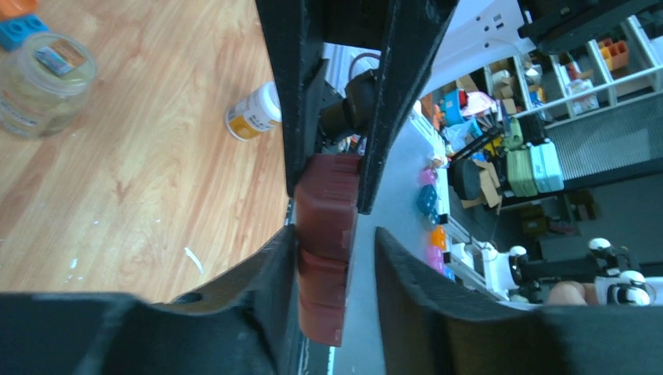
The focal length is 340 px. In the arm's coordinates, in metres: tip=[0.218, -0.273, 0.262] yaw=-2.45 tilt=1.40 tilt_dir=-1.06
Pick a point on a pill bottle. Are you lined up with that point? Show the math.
Pill bottle: at (254, 115)
Going straight down, the gripper lands at: (127, 287)
Gap right in the image ≈ 0.074 m
Gap up in the image ≈ 0.209 m
Image right, in the arm's axes = (cos(yaw), sin(yaw)) = (cos(-2.45), sin(-2.45)) = (-0.770, -0.638)
Image up, in the arm's axes = (-sin(yaw), cos(yaw)) = (0.638, -0.770)
Move = gap right × image right + gap up × image up = 0.074 × (-0.770, -0.638) + 0.209 × (0.638, -0.770) = (0.076, -0.208) m
New position = tip + move = (0.218, -0.273) + (0.076, -0.208) = (0.294, -0.481) m
Length of the move = √(0.076² + (-0.208)²) = 0.221 m
Lined up (within 0.02 m)? 0.221 ≥ 0.02, so no
